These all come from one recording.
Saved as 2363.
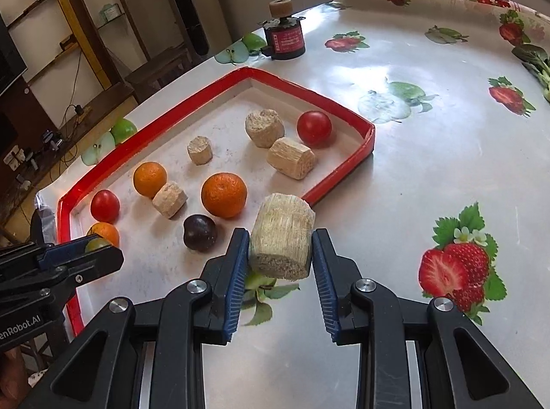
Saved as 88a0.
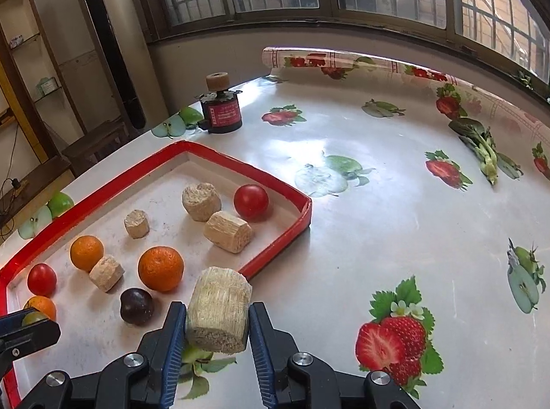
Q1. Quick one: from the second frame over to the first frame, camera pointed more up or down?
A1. down

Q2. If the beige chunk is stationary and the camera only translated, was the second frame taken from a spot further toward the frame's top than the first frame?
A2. yes

